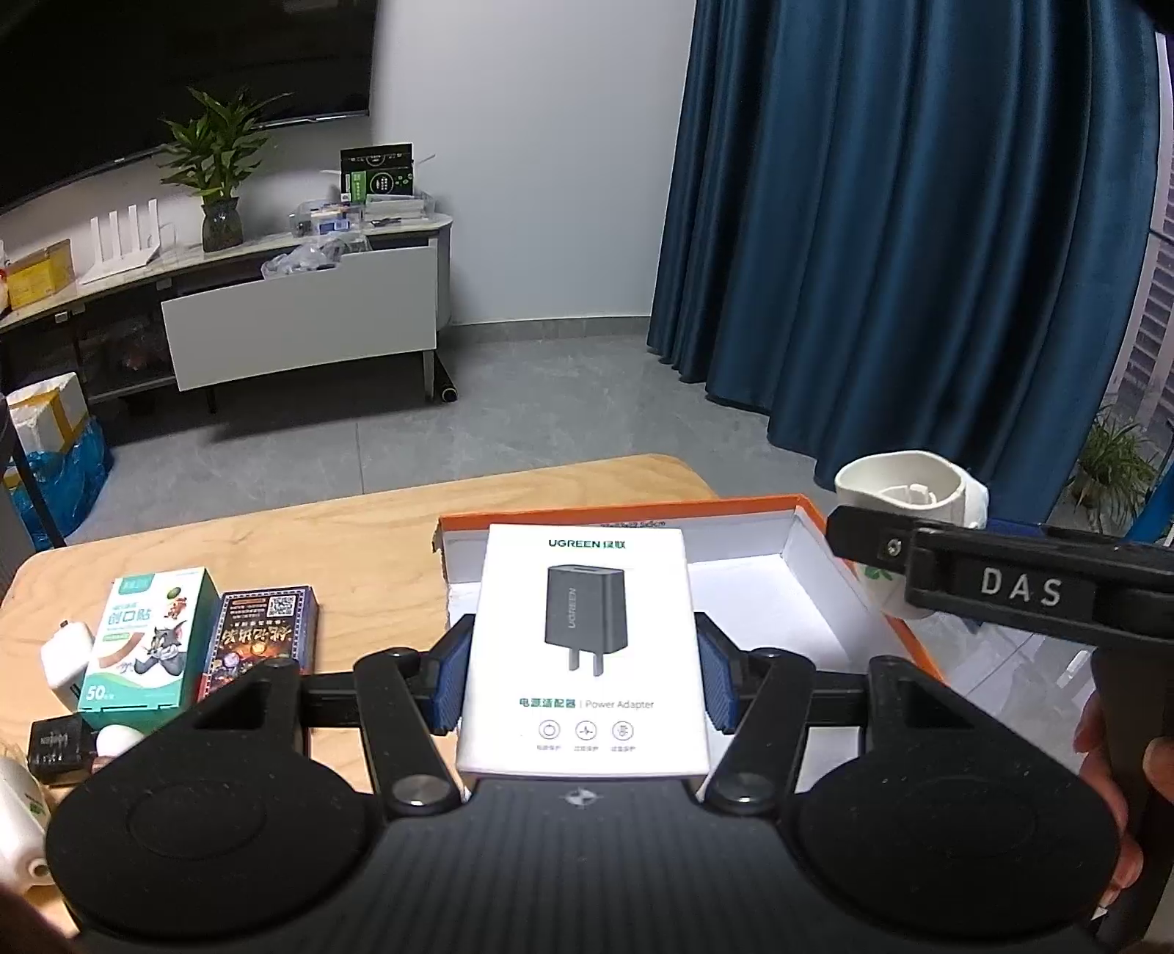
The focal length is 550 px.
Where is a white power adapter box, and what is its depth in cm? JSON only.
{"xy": [584, 646], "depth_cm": 12.5}
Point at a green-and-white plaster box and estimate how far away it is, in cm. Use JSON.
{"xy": [151, 646], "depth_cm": 20.9}
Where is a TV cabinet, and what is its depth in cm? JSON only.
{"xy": [309, 323], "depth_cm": 97.9}
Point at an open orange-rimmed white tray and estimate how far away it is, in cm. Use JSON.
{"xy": [800, 539], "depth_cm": 33.2}
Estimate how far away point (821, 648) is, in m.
0.292
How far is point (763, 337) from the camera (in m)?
1.325
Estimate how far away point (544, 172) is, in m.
1.378
